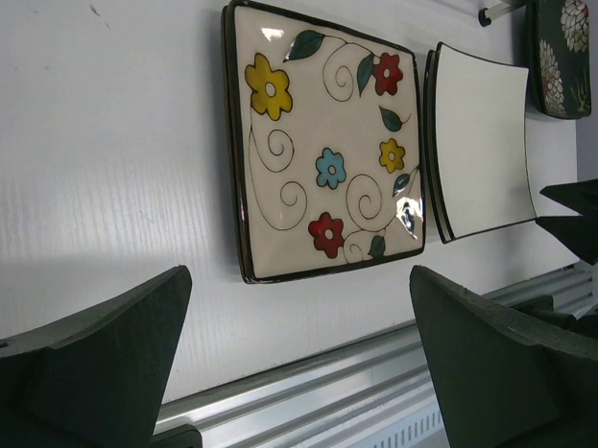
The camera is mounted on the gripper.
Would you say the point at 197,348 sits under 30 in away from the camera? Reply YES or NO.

YES

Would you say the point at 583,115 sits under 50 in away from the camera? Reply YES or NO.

YES

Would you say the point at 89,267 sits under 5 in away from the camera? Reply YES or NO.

NO

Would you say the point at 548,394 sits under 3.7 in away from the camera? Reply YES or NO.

YES

